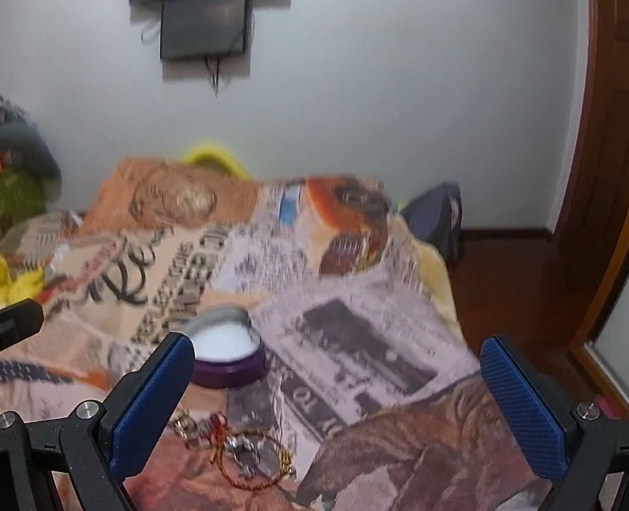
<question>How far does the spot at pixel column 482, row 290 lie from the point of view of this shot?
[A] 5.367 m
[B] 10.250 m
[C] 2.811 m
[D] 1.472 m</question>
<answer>D</answer>
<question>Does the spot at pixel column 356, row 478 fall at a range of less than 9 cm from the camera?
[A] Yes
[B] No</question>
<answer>B</answer>
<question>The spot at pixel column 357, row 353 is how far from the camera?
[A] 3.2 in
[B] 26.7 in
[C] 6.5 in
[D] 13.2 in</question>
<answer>D</answer>
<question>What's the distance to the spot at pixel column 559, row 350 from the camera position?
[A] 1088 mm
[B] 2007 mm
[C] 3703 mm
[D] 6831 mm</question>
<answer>A</answer>
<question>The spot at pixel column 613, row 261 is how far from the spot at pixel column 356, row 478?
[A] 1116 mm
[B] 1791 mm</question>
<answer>A</answer>
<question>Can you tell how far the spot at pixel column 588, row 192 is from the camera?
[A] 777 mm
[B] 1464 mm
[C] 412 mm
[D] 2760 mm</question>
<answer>B</answer>
